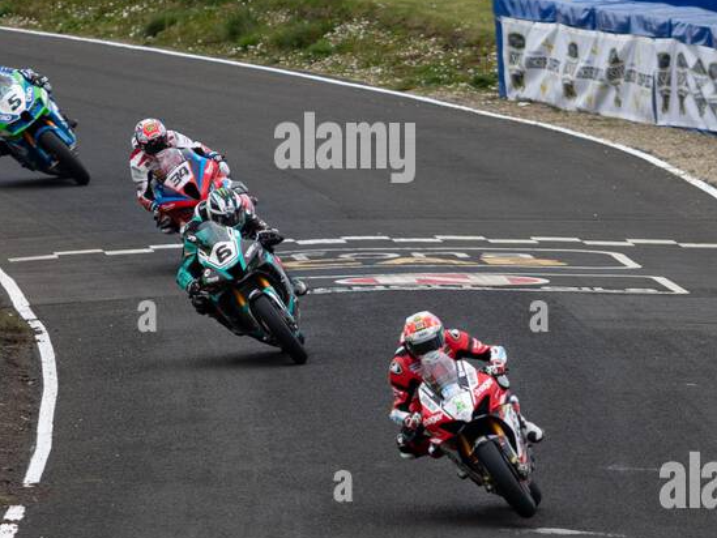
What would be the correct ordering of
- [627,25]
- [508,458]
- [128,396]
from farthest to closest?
[627,25] > [128,396] > [508,458]

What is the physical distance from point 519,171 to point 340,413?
930cm

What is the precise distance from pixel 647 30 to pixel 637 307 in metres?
9.03

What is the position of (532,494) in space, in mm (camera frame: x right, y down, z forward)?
(1028, 1332, 15805)

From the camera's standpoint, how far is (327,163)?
28.2 meters

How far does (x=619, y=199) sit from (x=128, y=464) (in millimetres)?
9842

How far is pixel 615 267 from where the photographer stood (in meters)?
23.3

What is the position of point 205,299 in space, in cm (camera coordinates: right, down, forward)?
(-112, 22, 1946)

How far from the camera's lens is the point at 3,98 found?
87.0 ft

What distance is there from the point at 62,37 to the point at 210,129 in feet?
23.6

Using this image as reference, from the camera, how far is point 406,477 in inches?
667

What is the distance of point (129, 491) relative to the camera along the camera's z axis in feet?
54.9

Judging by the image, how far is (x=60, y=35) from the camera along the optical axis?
36.4m

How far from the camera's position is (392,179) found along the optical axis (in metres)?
27.2

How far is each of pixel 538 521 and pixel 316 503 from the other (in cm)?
139

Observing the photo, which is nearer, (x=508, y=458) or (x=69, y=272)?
(x=508, y=458)

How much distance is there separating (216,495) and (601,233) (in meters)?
8.90

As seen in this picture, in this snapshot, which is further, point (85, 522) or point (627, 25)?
point (627, 25)

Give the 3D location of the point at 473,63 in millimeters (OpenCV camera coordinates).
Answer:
(1429, -2557, 33084)

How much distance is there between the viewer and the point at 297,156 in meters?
28.4

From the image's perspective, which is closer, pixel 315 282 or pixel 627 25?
pixel 315 282

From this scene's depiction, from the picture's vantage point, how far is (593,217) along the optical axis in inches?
997

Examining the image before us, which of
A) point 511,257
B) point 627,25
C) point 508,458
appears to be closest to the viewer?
point 508,458
